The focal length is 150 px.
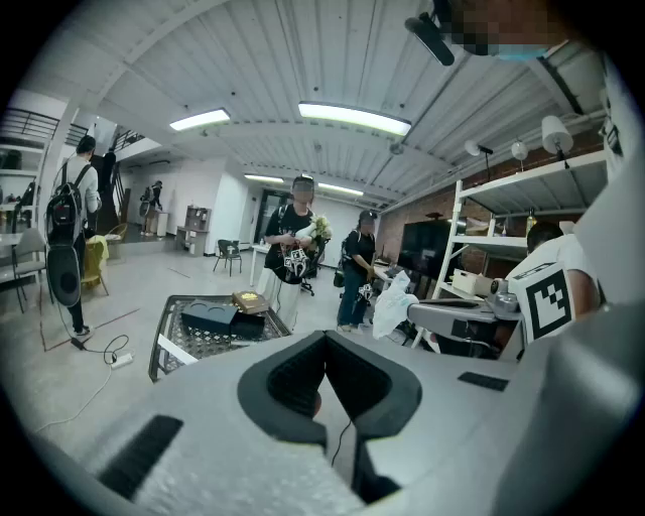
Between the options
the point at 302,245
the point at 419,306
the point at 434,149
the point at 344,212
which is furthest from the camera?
the point at 344,212

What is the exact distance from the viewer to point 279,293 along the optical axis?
4.348 feet

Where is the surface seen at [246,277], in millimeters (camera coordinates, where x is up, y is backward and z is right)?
(-418, -2964, -1592)

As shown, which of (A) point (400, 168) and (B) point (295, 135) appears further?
(A) point (400, 168)

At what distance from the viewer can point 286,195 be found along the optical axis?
17.477 ft

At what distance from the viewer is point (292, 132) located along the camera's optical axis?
2.026 metres

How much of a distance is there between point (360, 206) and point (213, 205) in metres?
4.557

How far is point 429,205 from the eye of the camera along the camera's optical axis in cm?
251.8

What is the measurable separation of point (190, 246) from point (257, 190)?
3150mm

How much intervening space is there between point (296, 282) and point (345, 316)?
102.8 centimetres

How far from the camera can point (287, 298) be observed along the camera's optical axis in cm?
132.7

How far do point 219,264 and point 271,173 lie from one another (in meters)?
2.973

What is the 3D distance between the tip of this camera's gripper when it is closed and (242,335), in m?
0.716

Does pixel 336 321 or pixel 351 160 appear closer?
pixel 336 321

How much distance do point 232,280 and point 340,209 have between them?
3.960 meters

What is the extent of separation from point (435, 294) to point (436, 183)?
2.061 metres

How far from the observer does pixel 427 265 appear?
1691mm

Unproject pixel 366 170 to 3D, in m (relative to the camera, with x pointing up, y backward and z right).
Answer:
(2.011, -3.169, 1.003)

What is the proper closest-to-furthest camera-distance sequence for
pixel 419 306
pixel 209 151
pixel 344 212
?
pixel 419 306 < pixel 209 151 < pixel 344 212

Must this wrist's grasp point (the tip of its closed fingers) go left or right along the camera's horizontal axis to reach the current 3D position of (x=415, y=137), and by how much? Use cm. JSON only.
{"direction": "right", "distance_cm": 134.5}

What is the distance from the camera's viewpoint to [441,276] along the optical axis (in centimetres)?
115.1

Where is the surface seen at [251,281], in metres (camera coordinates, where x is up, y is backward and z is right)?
(-0.444, -2.639, -1.316)

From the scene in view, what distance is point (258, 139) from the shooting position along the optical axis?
255.7cm

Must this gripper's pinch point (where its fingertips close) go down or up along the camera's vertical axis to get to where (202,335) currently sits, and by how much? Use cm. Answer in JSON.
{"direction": "down", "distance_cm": 28.9}

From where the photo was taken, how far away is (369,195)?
4.444 metres

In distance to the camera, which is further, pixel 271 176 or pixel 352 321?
pixel 271 176

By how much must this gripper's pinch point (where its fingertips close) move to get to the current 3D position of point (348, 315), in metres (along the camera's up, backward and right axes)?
(-0.731, -1.842, 0.332)
